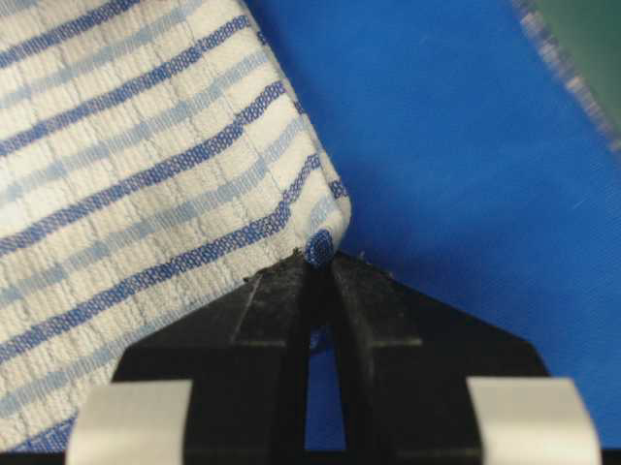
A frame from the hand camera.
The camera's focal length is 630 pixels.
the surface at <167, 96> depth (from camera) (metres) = 0.184
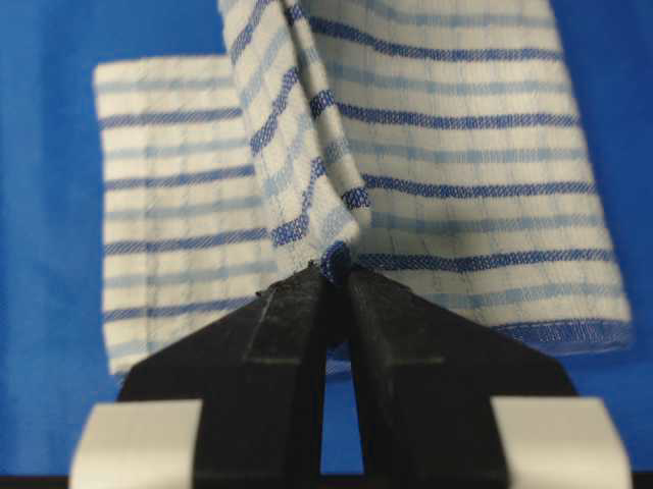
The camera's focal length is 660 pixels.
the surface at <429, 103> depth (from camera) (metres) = 0.266
